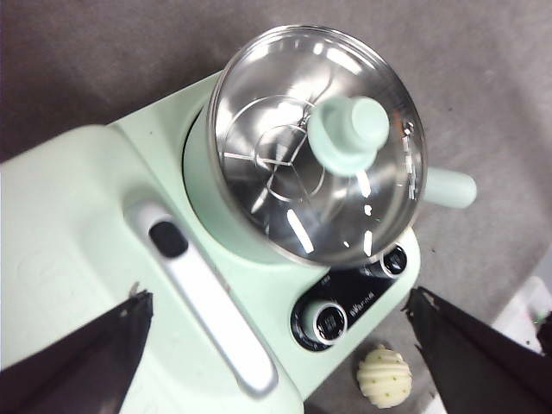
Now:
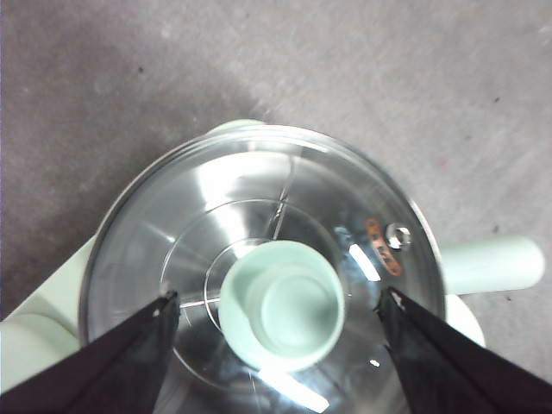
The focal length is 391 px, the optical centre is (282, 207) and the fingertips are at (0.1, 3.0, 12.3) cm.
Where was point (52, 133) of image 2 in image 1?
[127, 20]
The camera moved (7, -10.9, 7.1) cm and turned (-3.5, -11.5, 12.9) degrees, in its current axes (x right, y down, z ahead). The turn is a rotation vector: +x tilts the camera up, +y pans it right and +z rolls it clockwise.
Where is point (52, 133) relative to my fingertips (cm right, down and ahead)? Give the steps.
In image 1: (127, 20)
Lens distortion: small
With the camera's turn undone = (127, 20) rotated by (3.5, 11.5, -12.9) degrees = (171, 33)
Shift in x = 171 - 52 = 119 px
Pixels from centre = 171 - 282 = -111 px
Depth = (focal length × move right - pixels from centre × move ahead) / shift = (391 × 7 - (-111) × 7.1) / 119 = (2737 - (-788.1)) / 119 = 3525.1 / 119 = 29.6 cm
Right of the camera = (x - centre x) × depth / focal length = (52 - 282) × 29.6 / 391 = -17.4 cm
Down from the camera = (y - centre y) × depth / focal length = (133 - 207) × 29.6 / 391 = -5.6 cm
Offset = (right, down, depth) - fingertips = (-17.4, -5.6, 29.6) - (0.1, 3.0, 12.3) = (-17.5, -8.6, 17.3) cm
Between the fingers? no
